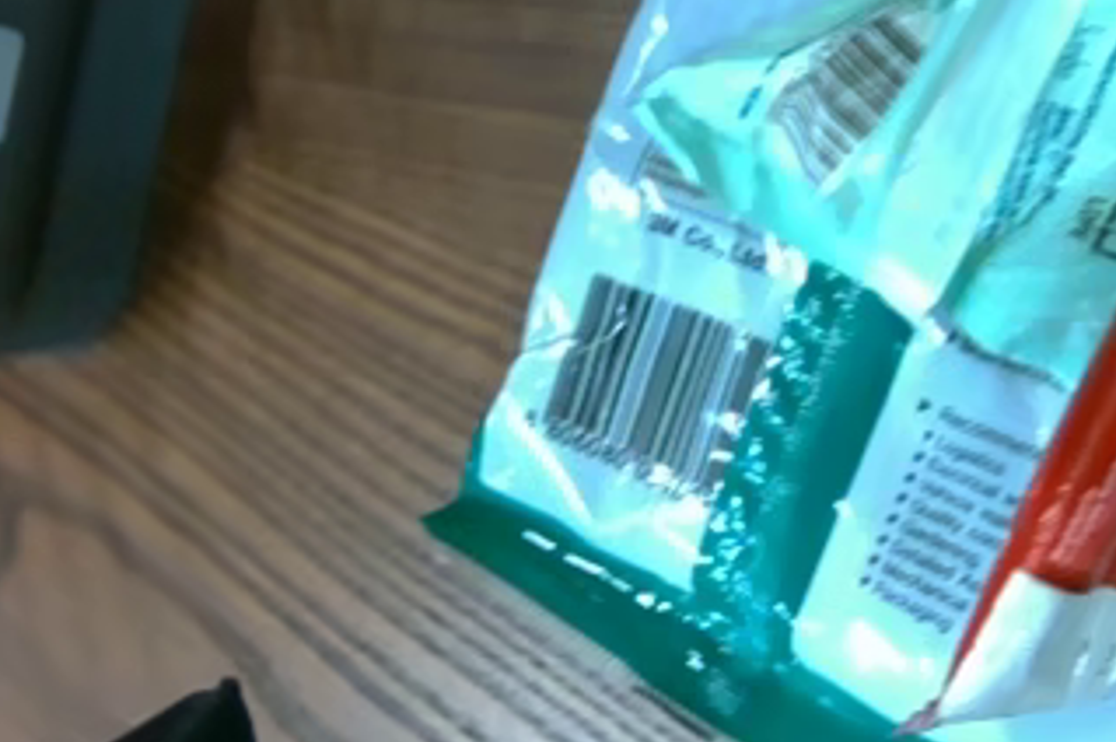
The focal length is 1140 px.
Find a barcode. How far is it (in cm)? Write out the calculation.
Pixel: (652, 386)
Edges: (624, 467), (683, 306)
Apparent size = √((683 - 624)² + (467 - 306)²) = 171 px
Actual size ≈ 3.0 cm
Distance from the camera = focal length × actual size / apparent size = 1140 × 3.0 / 171 = 20.0 cm
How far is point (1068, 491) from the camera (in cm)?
13.3
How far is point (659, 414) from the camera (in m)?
0.195
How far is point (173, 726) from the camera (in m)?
0.083
